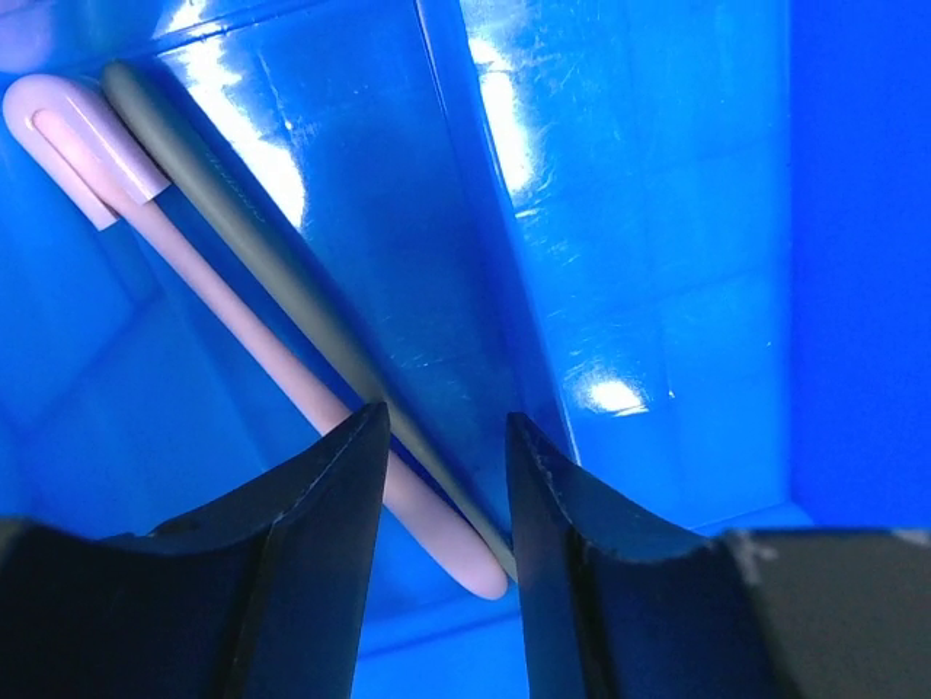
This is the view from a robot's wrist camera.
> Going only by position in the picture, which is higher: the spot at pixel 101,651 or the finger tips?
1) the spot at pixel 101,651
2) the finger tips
2)
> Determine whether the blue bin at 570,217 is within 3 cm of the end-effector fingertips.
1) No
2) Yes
1)
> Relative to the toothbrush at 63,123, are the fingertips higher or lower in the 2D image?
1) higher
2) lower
2)
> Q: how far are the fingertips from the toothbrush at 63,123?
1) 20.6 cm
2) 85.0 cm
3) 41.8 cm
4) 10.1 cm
4)
